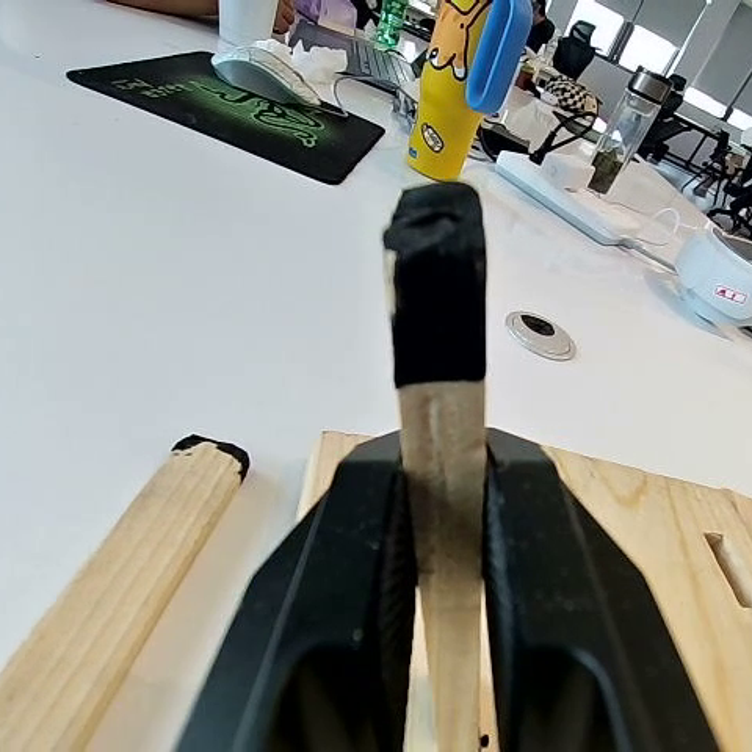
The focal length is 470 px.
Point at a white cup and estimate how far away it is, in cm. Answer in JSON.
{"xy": [246, 32], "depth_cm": 68.2}
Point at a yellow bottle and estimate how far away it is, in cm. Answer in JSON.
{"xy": [475, 46], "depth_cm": 48.2}
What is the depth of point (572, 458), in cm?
22.6
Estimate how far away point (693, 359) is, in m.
0.44
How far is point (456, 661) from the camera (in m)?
0.09
